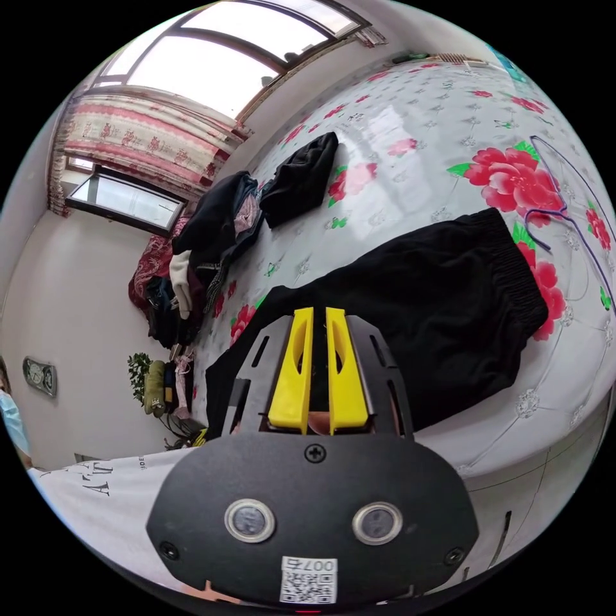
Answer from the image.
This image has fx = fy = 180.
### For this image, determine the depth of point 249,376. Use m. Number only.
0.076

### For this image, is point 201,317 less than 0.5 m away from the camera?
Nope

